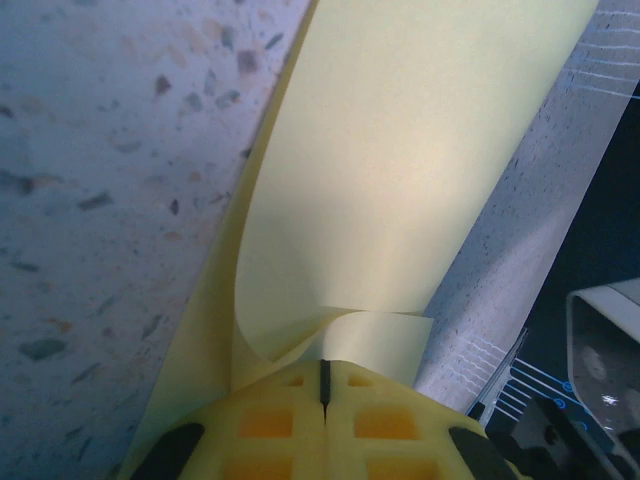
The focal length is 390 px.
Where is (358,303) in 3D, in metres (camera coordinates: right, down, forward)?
(0.010, 0.016, 0.098)

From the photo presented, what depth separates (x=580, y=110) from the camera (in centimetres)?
23.3

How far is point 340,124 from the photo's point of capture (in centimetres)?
6.6

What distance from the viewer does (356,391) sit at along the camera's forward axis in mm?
73

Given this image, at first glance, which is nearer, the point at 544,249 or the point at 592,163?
the point at 544,249

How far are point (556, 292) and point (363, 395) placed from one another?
62.6cm

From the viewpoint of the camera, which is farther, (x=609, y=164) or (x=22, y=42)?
(x=609, y=164)

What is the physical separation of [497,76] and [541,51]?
35 mm

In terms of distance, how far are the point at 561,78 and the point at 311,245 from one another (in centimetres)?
15.9

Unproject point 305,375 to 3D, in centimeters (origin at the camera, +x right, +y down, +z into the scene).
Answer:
(-0.3, 2.8, 8.1)

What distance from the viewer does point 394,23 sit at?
0.065 m

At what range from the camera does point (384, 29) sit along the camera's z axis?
6.4cm

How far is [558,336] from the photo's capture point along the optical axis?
600 mm

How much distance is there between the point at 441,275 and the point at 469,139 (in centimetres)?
5.3

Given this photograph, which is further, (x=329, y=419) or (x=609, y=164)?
(x=609, y=164)

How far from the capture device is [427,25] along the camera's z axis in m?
0.072

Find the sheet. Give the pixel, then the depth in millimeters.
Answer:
(400, 150), 84 millimeters

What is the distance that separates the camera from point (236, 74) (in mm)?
48
